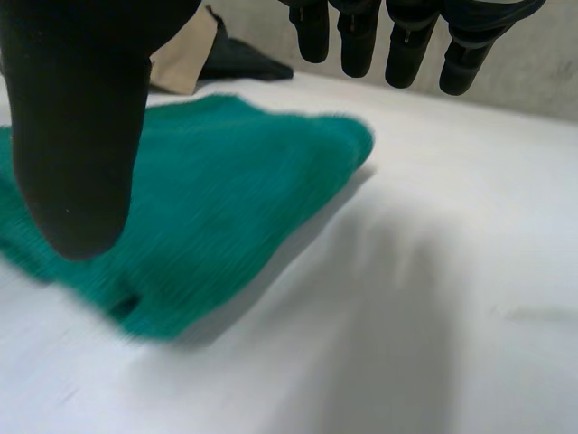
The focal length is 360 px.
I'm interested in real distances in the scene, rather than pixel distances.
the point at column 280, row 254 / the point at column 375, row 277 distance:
55 mm
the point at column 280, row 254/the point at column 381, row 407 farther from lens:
The point at column 280, row 254
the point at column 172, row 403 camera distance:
128 mm
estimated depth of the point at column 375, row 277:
197 mm
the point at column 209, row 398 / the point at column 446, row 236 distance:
179 mm
